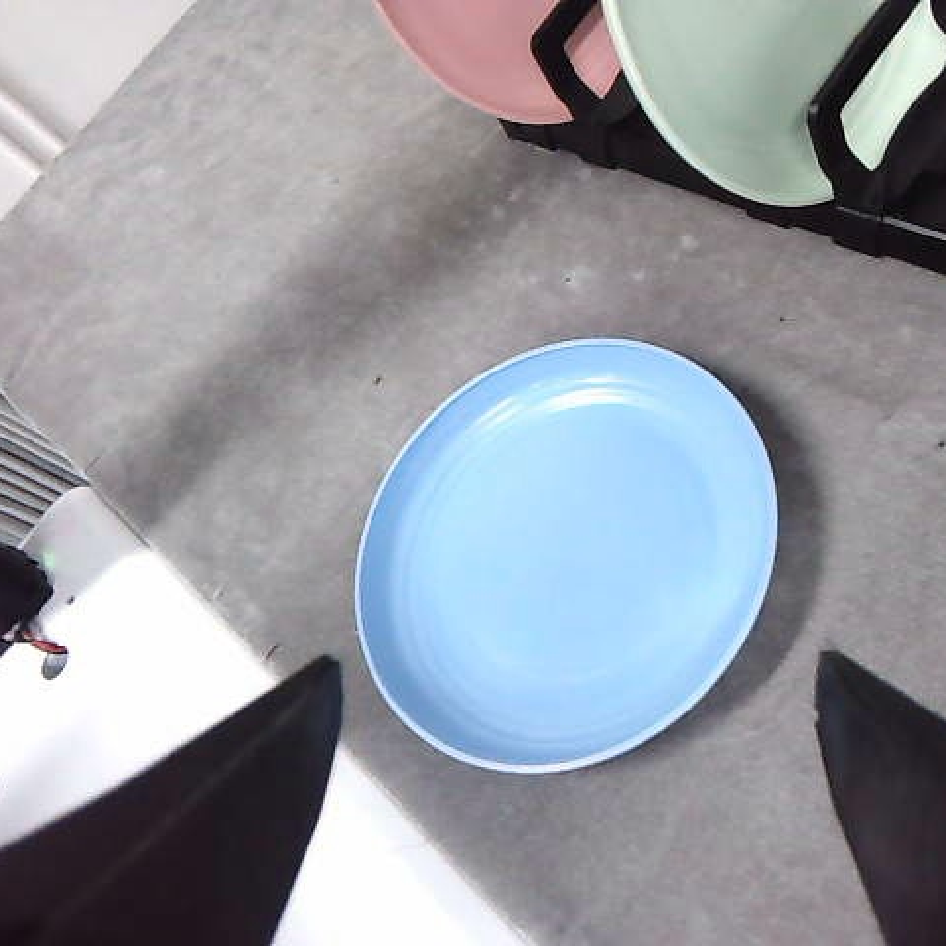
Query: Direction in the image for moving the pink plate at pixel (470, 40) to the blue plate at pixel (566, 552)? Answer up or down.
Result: Down.
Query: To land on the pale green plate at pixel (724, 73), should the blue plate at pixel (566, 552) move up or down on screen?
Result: Up.
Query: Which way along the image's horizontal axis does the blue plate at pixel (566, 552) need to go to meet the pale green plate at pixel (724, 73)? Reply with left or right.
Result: Right.
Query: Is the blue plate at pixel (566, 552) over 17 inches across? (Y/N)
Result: N.
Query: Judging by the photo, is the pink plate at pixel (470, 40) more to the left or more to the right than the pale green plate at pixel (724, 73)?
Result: Left.
